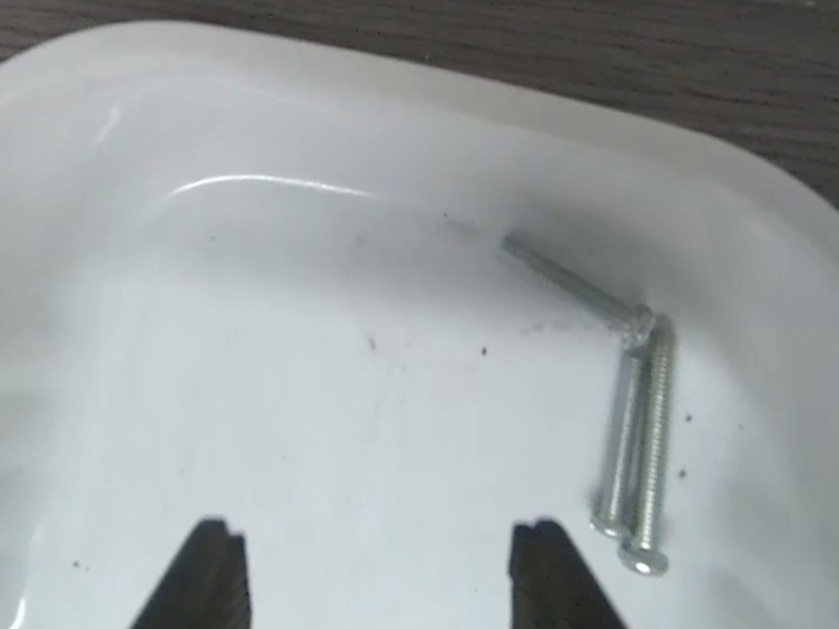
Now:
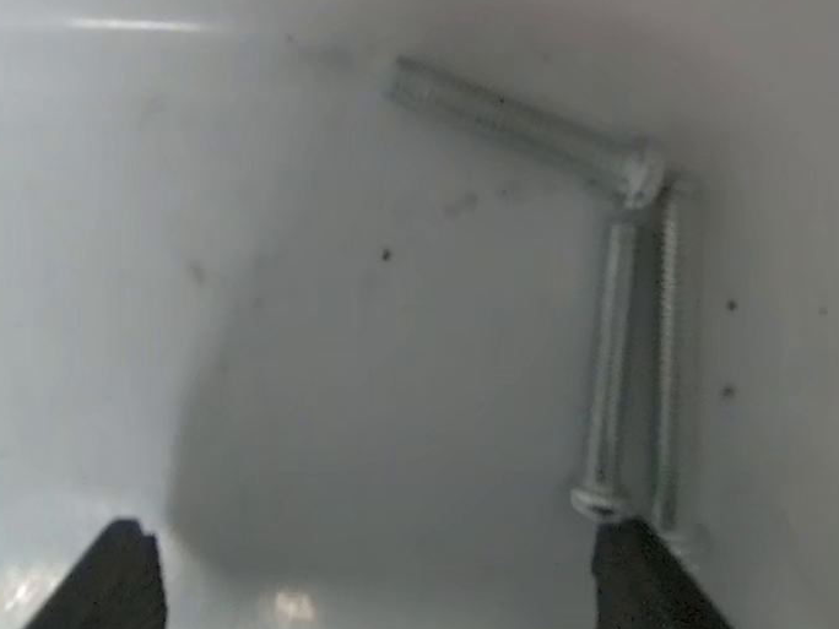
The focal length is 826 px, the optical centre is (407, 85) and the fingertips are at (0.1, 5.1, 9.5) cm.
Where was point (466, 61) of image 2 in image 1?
[546, 244]
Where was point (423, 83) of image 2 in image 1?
[520, 255]
